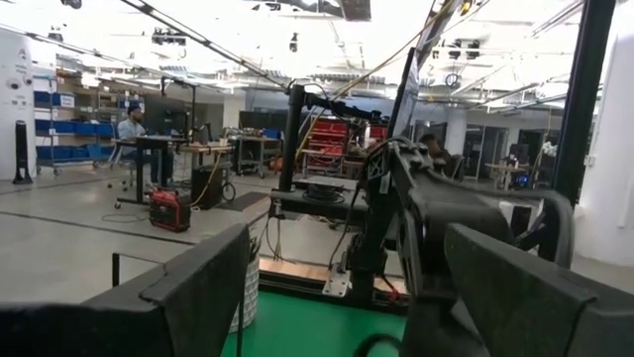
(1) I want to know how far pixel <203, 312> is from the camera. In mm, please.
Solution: 74
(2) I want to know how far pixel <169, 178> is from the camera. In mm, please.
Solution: 4663
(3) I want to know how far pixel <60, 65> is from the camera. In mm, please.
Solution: 5307
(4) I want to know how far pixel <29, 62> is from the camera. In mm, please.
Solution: 4750
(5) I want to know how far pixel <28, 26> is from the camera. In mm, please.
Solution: 4600
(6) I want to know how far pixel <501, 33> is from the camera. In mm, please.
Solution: 4590
